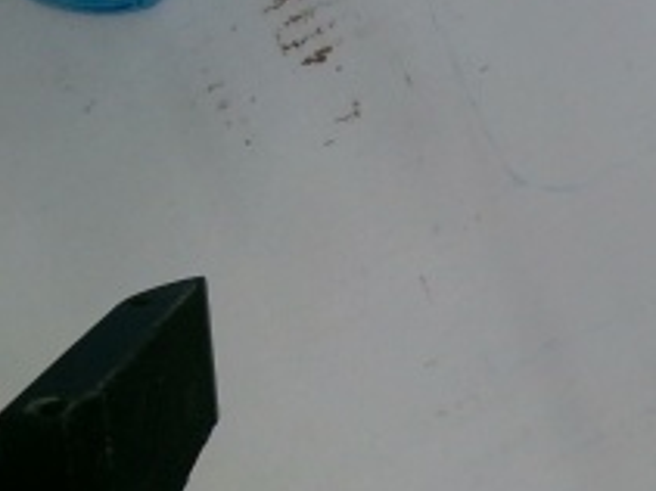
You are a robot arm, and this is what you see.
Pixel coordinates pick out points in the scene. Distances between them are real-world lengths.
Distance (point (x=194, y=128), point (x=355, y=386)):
15.8 cm
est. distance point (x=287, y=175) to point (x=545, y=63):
14.5 cm
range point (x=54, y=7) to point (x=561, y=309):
30.0 cm
